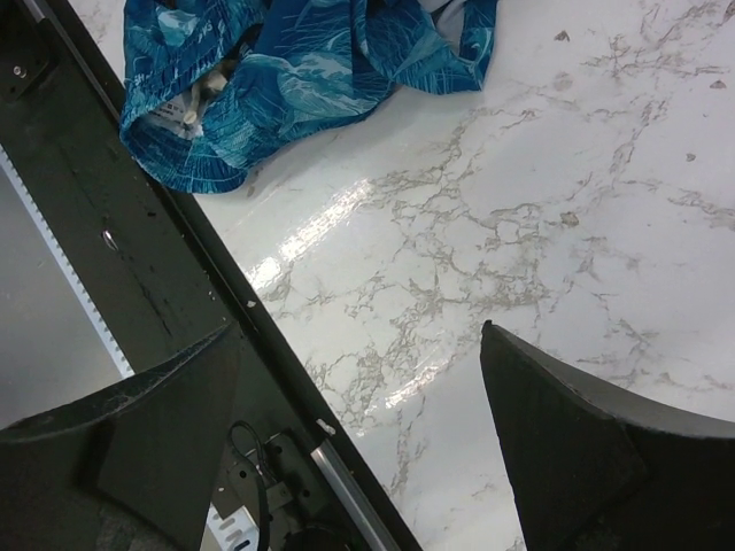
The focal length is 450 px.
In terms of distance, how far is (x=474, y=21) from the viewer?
320 millimetres

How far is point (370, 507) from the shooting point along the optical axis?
1.150ft

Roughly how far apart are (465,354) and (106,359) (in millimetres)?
326

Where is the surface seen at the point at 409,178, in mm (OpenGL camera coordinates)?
(33, 74, -340)

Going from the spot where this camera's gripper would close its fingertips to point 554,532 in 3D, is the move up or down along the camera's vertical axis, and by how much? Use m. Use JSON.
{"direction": "down", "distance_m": 0.033}

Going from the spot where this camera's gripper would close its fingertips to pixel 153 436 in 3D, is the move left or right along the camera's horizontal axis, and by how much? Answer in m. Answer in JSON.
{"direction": "left", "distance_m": 0.040}

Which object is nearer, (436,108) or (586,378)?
(586,378)

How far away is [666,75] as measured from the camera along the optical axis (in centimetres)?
29.4

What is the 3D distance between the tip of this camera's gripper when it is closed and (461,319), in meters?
0.195

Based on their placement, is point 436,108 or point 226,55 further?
point 436,108

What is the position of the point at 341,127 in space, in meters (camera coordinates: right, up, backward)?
(-0.019, 0.118, -0.355)

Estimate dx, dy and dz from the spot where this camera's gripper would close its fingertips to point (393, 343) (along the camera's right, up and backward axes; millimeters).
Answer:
(23, -31, -195)

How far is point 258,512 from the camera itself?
36.6cm

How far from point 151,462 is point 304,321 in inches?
10.88

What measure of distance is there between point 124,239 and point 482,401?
34.0 cm

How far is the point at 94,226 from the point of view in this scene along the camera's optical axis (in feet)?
1.366

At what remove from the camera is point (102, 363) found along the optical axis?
0.415 metres

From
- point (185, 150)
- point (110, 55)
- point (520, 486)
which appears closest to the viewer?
point (520, 486)

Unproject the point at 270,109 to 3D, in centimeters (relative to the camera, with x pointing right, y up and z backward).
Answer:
(-6.1, 10.8, -29.0)

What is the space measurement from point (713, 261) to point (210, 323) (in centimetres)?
37.4

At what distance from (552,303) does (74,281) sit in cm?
42.4

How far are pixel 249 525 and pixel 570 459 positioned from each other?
1.191ft

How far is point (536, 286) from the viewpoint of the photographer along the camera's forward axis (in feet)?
1.035

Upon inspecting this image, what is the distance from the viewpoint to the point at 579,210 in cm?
30.8

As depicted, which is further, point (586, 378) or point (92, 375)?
point (92, 375)

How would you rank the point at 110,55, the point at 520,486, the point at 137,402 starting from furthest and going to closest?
the point at 110,55 > the point at 520,486 > the point at 137,402

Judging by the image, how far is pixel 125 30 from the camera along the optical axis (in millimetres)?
363
